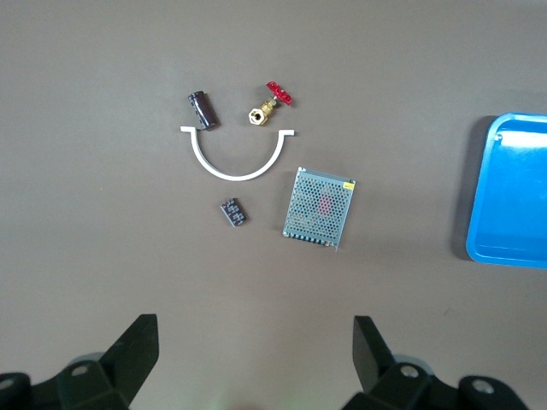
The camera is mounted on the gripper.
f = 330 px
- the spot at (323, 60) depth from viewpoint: 57 centimetres.
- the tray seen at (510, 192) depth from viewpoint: 59 centimetres.
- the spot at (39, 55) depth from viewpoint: 58 centimetres.
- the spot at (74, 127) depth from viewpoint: 60 centimetres.
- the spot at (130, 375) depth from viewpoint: 12 centimetres.
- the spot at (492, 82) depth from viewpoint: 57 centimetres.
